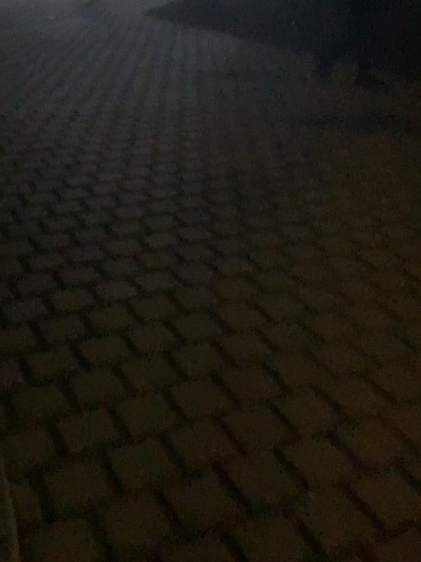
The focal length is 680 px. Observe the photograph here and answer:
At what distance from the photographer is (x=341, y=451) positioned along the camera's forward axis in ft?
7.05

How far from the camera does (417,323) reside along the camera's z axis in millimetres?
2828

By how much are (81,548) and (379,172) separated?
3376 millimetres

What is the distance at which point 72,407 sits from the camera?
7.35ft

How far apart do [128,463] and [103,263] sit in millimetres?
1315

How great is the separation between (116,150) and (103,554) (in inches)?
133

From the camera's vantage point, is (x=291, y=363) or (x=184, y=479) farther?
(x=291, y=363)

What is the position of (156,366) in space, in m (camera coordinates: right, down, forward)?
(-0.19, 0.31, 2.48)

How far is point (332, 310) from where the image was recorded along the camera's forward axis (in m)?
2.89

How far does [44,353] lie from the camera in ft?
8.21

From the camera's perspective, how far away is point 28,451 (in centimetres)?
204

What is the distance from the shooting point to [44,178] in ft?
13.6

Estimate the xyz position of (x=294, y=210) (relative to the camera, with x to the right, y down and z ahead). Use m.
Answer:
(0.47, -0.40, 3.83)

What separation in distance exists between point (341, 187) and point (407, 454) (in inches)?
91.1

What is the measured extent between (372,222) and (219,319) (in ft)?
4.44

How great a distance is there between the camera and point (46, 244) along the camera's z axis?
10.9ft

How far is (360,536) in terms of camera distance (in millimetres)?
1862

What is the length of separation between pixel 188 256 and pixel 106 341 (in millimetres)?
796

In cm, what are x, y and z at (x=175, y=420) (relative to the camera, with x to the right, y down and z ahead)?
(-11, 45, 222)
